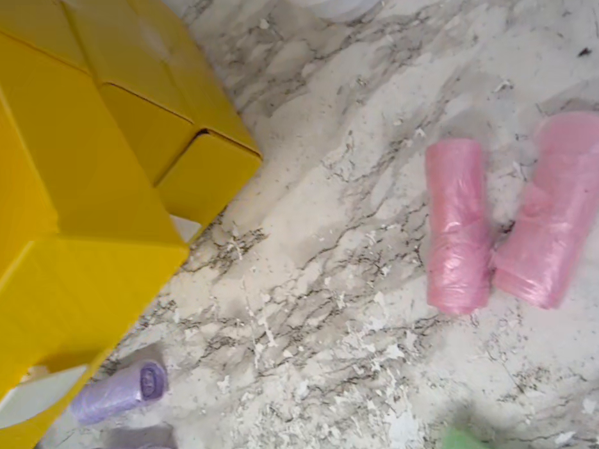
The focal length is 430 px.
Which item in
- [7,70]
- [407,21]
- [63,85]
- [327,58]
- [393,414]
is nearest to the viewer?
[7,70]

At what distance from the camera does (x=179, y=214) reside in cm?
37.9

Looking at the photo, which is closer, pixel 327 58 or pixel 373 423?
pixel 373 423

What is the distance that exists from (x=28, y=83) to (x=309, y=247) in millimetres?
206

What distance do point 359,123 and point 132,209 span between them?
19.8 centimetres

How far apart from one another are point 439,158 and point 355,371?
0.155m

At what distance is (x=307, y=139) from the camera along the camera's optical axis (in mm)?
368

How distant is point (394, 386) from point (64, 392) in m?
0.198

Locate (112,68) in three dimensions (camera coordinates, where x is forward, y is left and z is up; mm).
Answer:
(283, 113, 89)

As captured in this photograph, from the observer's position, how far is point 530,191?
0.794ft

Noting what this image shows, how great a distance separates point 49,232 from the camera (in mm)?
161

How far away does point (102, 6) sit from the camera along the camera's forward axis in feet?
1.112

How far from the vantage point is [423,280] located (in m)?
0.294

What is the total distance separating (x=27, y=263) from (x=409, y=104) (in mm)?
256

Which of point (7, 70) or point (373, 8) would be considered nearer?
point (7, 70)

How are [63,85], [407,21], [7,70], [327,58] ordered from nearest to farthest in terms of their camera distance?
[7,70], [63,85], [407,21], [327,58]

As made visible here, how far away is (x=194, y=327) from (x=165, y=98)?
0.648 ft

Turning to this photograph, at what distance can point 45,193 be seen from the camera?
17.0cm

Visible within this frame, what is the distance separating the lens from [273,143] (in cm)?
38.9

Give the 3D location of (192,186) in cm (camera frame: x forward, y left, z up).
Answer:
(36.4, 8.4, 2.8)

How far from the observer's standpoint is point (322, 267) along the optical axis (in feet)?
1.118

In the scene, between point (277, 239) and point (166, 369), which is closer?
point (277, 239)

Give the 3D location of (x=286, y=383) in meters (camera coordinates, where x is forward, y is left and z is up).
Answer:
(0.344, 0.009, -0.119)
